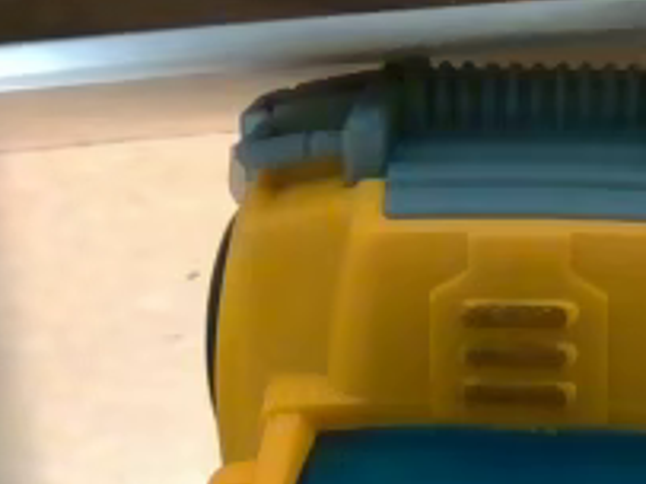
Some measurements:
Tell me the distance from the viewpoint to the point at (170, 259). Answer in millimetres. Approximately 202 millimetres
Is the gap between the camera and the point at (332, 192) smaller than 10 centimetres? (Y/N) Y
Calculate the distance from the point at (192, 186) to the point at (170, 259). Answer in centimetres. Approximately 1.4 centimetres
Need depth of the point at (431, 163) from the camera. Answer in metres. Approximately 0.084 metres
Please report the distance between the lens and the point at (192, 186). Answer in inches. Approximately 7.9 inches
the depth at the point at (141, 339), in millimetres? Approximately 204 millimetres
